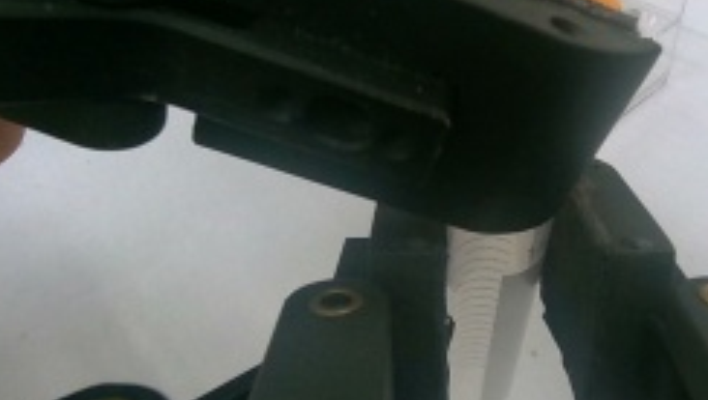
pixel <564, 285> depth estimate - 3.4 inches
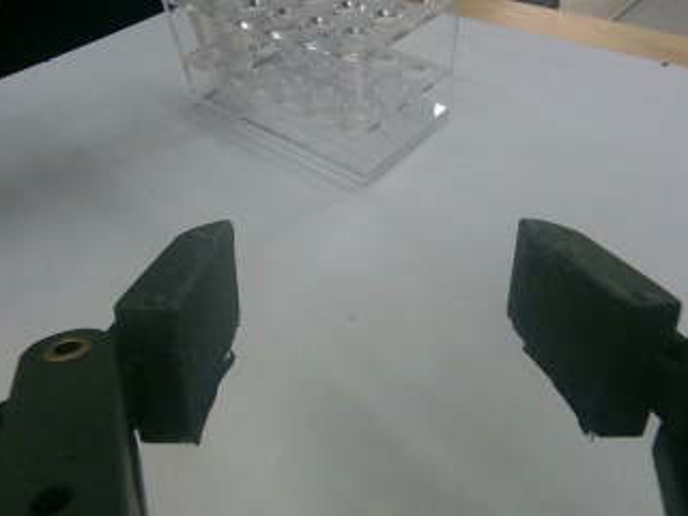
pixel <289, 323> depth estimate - 7.7 inches
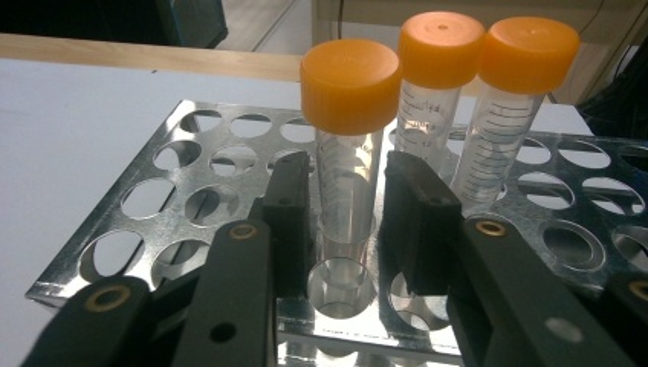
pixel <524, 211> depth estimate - 4.5 inches
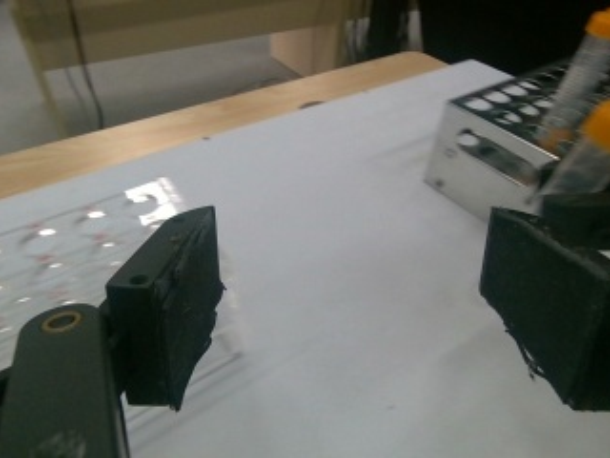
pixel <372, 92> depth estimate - 18.7 inches
